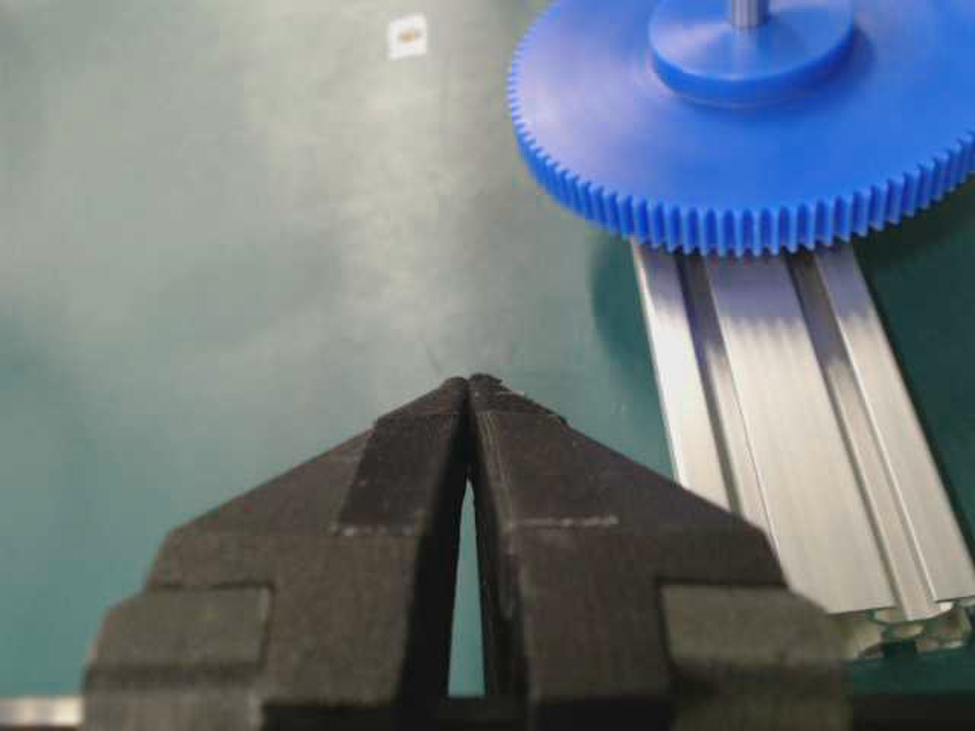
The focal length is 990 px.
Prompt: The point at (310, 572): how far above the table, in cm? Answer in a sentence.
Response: Measured up from the table, the point at (310, 572) is at 18.7 cm.

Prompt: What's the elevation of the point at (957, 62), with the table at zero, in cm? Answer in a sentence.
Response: The point at (957, 62) is 5.5 cm above the table.

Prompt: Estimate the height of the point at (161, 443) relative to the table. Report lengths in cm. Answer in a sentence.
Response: The point at (161, 443) is 0.0 cm above the table.

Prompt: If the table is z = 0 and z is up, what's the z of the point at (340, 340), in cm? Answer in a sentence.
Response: Measured up from the table, the point at (340, 340) is at 0.0 cm.

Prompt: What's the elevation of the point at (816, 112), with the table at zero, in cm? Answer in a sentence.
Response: Measured up from the table, the point at (816, 112) is at 5.5 cm.

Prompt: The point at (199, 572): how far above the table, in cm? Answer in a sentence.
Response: The point at (199, 572) is 18.9 cm above the table.

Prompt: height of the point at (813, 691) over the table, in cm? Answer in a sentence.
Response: The point at (813, 691) is 18.2 cm above the table.

